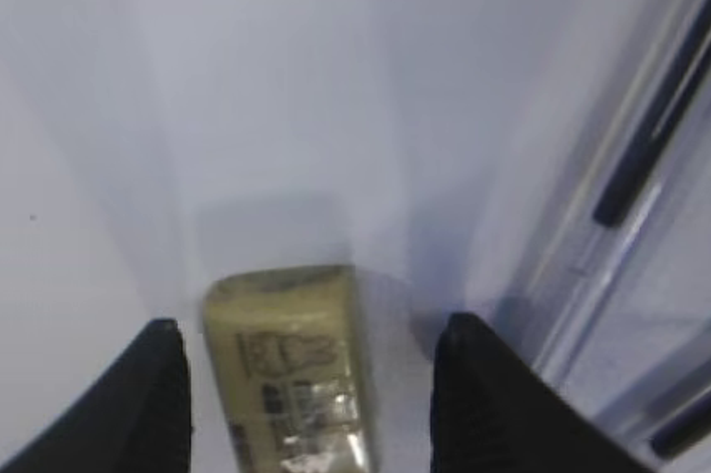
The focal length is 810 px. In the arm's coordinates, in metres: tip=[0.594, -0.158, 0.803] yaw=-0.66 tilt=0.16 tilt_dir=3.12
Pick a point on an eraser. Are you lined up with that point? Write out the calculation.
Eraser: pixel (289, 372)
Going straight down, the gripper lands at: (304, 340)
Offset right in the image ≈ -0.002 m
Offset up in the image ≈ -0.003 m
Image right, in the arm's axes = (cos(yaw), sin(yaw)) = (cos(-0.66), sin(-0.66)) = (0.790, -0.613)
Image up, in the arm's axes = (-sin(yaw), cos(yaw)) = (0.613, 0.790)
Move = offset right × image right + offset up × image up = -0.002 × (0.790, -0.613) + (-0.003) × (0.613, 0.790) = (-0.003, -0.001) m
New position = tip + move = (0.594, -0.158) + (-0.003, -0.001) = (0.591, -0.159) m
Distance to move = √((-0.003)² + (-0.001)²) = 0.003 m
Lined up (within 0.02 m)? 0.003 < 0.02, so yes
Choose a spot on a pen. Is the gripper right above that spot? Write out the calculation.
Pen: pixel (683, 120)
Going straight down, the gripper lands at: (304, 340)
Offset right in the image ≈ 0.049 m
Offset up in the image ≈ 0.034 m
Image right, in the arm's axes = (cos(yaw), sin(yaw)) = (cos(-0.66), sin(-0.66)) = (0.790, -0.613)
Image up, in the arm's axes = (-sin(yaw), cos(yaw)) = (0.613, 0.790)
Move = offset right × image right + offset up × image up = 0.049 × (0.790, -0.613) + 0.034 × (0.613, 0.790) = (0.060, -0.003) m
New position = tip + move = (0.594, -0.158) + (0.060, -0.003) = (0.654, -0.161) m
Distance to move = √(0.060² + (-0.003)²) = 0.060 m
Lined up (within 0.02 m)? 0.060 ≥ 0.02, so no
